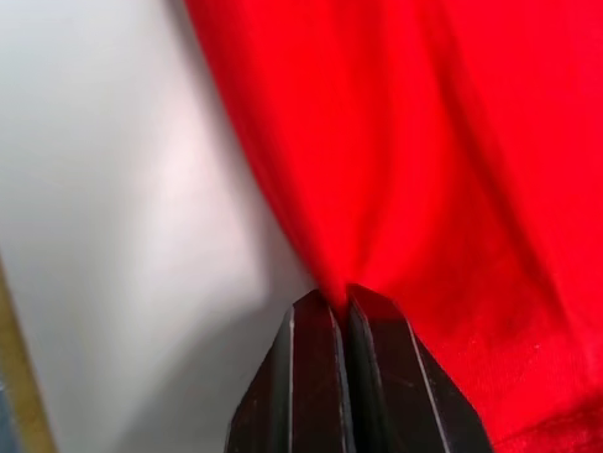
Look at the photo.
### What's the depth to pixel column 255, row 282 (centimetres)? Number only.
9.3

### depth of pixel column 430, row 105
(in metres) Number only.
0.103

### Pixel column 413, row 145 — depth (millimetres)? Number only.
101

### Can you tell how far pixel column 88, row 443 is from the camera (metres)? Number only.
0.080

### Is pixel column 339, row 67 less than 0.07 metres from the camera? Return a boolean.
false

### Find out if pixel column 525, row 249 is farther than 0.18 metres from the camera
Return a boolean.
false

